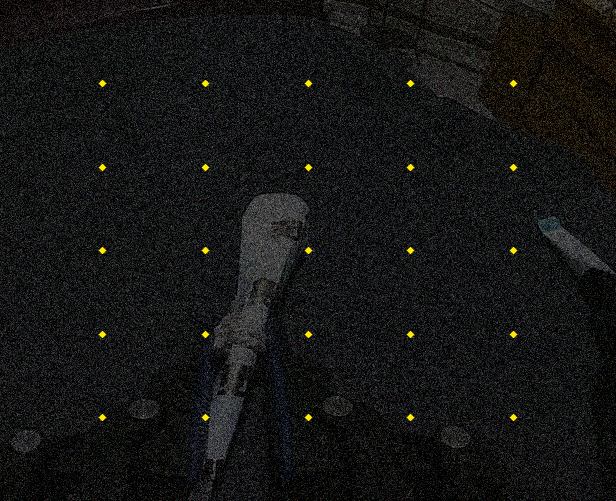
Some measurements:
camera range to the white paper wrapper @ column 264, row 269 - 13 cm
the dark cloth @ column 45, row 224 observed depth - 15 cm
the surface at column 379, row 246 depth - 17 cm
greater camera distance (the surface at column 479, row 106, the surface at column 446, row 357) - The surface at column 479, row 106
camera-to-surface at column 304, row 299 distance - 15 cm
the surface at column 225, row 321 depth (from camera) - 12 cm
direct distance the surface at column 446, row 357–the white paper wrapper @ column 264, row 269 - 8 cm
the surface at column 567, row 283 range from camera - 18 cm
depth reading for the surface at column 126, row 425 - 7 cm
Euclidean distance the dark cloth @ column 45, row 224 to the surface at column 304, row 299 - 12 cm
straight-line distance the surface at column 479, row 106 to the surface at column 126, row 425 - 183 cm
